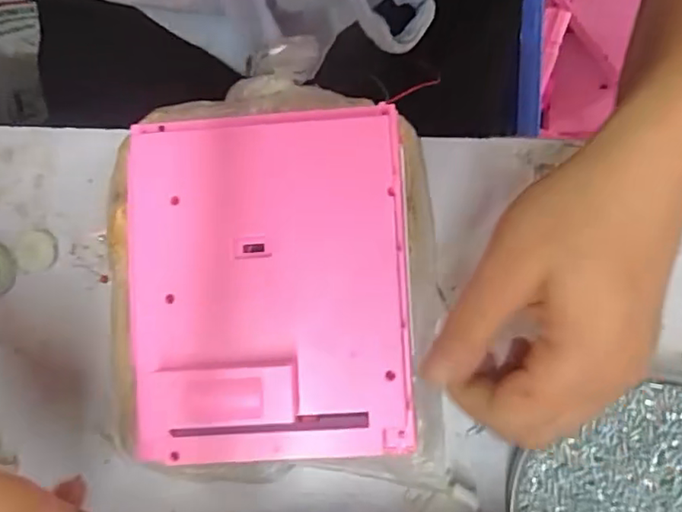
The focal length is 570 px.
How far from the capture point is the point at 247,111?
29.3cm

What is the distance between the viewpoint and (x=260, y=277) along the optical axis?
0.256m

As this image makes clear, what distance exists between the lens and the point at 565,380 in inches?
8.00

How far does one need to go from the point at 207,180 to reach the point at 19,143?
0.486 ft

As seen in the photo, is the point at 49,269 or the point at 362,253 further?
the point at 49,269

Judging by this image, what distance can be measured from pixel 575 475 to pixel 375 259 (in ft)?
0.502

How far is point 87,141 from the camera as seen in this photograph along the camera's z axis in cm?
32.9

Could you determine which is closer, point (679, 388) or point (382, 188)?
point (382, 188)

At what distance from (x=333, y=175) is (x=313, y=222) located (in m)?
0.023

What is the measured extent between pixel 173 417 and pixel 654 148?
216 mm

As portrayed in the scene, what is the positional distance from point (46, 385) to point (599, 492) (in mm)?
295

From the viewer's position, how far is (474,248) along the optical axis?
31.8 cm

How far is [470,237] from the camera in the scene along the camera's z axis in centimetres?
32.0

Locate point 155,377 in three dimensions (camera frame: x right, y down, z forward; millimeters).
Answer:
(-81, 53, 249)

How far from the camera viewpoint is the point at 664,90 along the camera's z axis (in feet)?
0.697

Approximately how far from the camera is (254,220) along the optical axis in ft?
0.847

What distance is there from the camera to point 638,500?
0.285 m

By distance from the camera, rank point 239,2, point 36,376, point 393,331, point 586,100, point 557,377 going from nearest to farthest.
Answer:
point 557,377 → point 393,331 → point 239,2 → point 36,376 → point 586,100

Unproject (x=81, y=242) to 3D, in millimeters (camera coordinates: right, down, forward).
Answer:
(-147, -8, 323)

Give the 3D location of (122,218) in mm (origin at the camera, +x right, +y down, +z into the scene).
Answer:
(-107, -19, 280)

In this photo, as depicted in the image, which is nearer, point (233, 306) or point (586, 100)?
point (233, 306)

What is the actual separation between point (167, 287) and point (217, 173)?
5.6cm

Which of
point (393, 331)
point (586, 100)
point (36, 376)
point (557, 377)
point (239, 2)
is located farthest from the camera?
point (586, 100)
